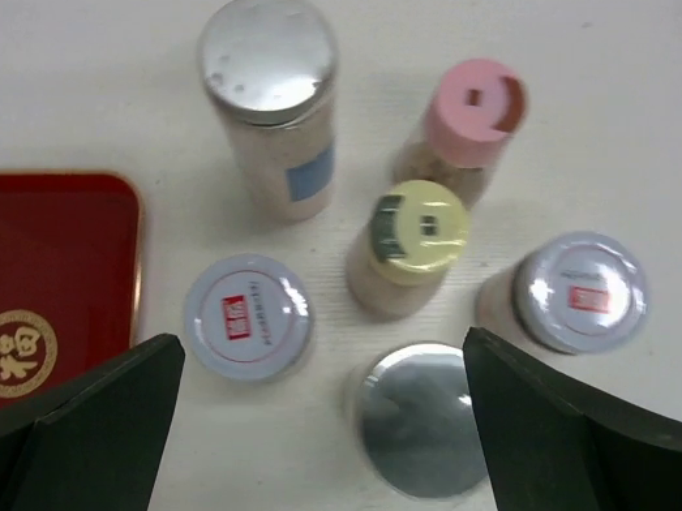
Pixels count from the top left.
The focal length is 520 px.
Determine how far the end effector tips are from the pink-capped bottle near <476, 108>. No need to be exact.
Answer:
Approximately 0.16m.
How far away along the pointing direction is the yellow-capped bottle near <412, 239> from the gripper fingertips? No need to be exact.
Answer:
Approximately 0.09m.
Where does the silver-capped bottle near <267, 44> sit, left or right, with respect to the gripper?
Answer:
Left.
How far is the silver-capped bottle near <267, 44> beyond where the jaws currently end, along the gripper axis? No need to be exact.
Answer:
Approximately 0.13m.
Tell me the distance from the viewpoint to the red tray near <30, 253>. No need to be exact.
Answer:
Approximately 0.34m.
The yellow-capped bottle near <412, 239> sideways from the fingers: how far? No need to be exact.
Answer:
0.04m right.
